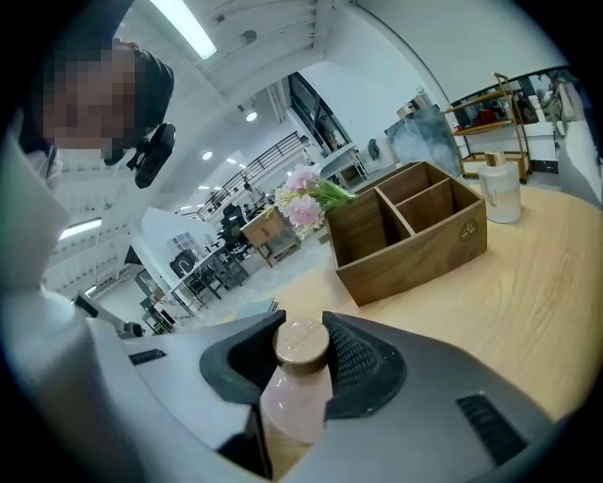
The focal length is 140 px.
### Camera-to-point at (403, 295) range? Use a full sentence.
The range from the camera to the point at (403, 295) is 153mm.

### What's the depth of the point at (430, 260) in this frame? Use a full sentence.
In this image, the depth of the point at (430, 260) is roughly 129mm.

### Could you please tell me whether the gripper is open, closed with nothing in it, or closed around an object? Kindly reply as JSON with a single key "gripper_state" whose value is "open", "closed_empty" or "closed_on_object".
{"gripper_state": "closed_on_object"}

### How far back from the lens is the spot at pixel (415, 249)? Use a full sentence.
Seen from the camera, the spot at pixel (415, 249) lies at a depth of 128mm.

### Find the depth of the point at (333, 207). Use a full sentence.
In this image, the depth of the point at (333, 207) is roughly 231mm.

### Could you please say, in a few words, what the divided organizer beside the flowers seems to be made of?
Brown wood

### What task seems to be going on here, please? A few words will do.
Picking up or placing a bottle

